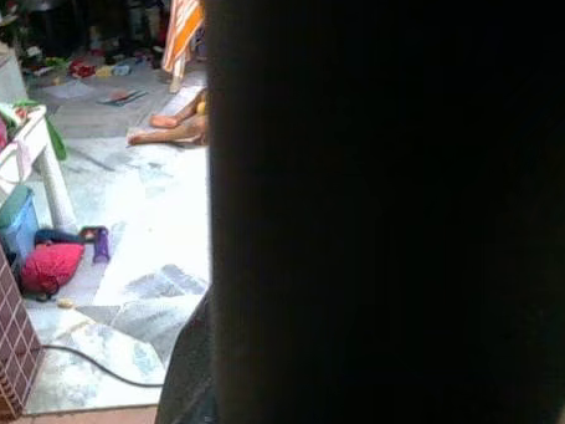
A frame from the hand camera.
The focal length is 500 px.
**How far from the camera would you say the spot at 330,187 is?**
Somewhere near 5.8 centimetres.

**In three-dimensional space, how far apart are the spot at 543,153 and the spot at 258,306?**
Around 3.9 centimetres.

**Work out how far the spot at 63,358 is from the camera's viewpoint.**
The camera is 115.1 centimetres from the spot at 63,358.

**From the camera, how far is the spot at 98,236?**
About 151.8 centimetres from the camera.

**Along the viewing direction, how far away is the spot at 258,306?**
Estimated at 6.9 centimetres.

**How far is it from the spot at 323,310 over to the spot at 63,358?**
They're about 124.1 centimetres apart.

